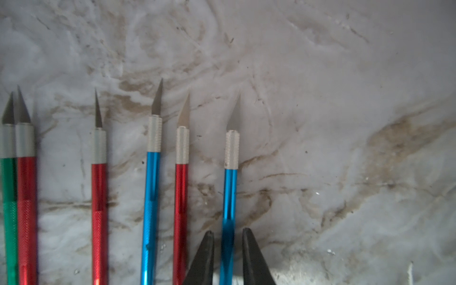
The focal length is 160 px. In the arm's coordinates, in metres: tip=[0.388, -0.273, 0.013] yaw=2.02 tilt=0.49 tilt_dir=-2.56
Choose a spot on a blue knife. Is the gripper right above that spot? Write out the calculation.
Blue knife: at (231, 187)
Spot straight below the gripper: (225, 238)
Error right in the image: about 0.005 m
Error up in the image: about 0.028 m
Image right, in the arm's axes = (cos(yaw), sin(yaw)) = (cos(2.02), sin(2.02)) = (-0.434, 0.901)
Image up, in the arm's axes = (-sin(yaw), cos(yaw)) = (-0.901, -0.434)
Move = error right * image right + error up * image up = 0.005 * (-0.434, 0.901) + 0.028 * (-0.901, -0.434) = (-0.027, -0.008) m
Goal = tip + move = (0.388, -0.273) + (-0.027, -0.008) = (0.361, -0.281) m
Distance to move = sqrt((-0.027)^2 + (-0.008)^2) = 0.028 m
Lined up (within 0.02 m)? 0.028 >= 0.02, so no
